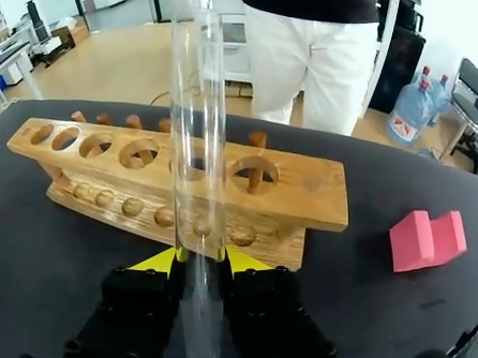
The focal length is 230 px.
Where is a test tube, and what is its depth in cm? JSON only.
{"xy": [198, 115], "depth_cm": 8.8}
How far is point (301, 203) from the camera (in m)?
0.088
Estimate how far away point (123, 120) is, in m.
0.263
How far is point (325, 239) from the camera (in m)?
0.158
